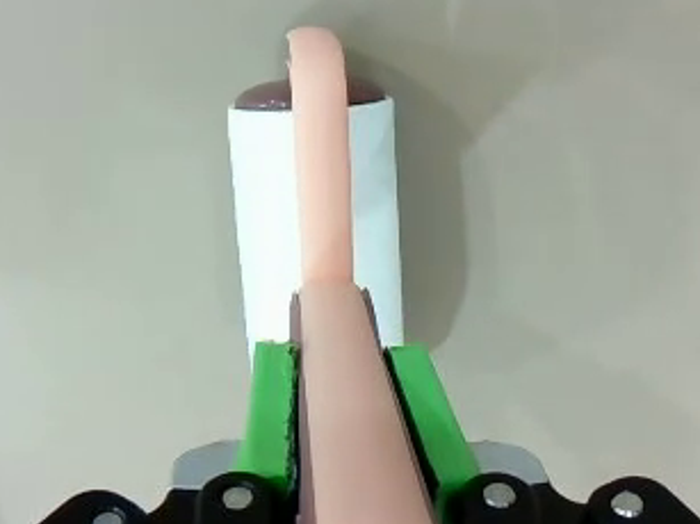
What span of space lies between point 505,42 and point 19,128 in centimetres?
17.5

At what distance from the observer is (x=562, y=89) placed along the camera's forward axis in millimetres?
220

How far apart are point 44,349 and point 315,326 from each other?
21.4cm

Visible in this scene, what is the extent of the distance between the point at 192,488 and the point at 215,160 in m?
0.16

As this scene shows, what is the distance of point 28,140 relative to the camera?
0.927ft

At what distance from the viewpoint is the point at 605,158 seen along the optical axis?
225 mm

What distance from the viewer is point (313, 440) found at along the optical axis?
0.12m

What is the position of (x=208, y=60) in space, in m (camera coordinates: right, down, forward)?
(-0.044, -0.062, 0.248)

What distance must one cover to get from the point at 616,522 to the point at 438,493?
0.087 ft

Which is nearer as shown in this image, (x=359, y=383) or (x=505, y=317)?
(x=359, y=383)

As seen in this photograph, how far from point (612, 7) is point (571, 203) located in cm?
5.8

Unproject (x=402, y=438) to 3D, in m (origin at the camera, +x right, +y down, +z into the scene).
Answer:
(0.008, 0.027, 0.124)

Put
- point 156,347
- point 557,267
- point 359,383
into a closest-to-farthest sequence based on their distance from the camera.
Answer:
point 359,383 < point 557,267 < point 156,347

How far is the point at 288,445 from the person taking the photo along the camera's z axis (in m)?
0.12

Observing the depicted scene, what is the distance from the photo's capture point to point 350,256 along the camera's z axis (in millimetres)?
169

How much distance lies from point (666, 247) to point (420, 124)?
0.08 metres

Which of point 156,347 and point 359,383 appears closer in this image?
point 359,383

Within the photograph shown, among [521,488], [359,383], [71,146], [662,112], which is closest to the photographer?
[521,488]

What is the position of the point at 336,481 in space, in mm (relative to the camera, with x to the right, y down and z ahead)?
(-2, 31, 114)

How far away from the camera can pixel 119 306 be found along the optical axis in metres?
0.30

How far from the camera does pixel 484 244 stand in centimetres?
24.8

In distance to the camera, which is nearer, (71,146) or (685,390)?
(685,390)

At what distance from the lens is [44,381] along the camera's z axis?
33.5cm
